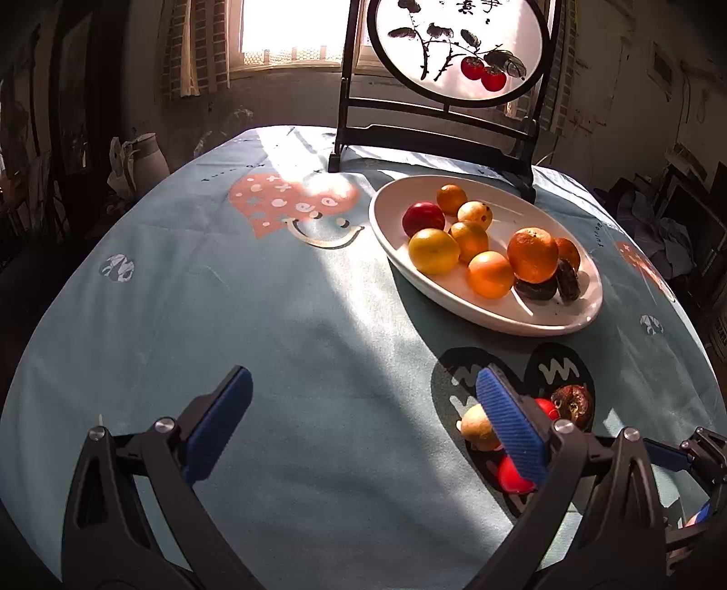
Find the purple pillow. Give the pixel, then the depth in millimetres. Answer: not in view
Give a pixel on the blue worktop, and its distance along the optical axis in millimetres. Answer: (273, 318), 186 mm
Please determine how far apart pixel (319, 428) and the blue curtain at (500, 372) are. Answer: no blue curtain visible
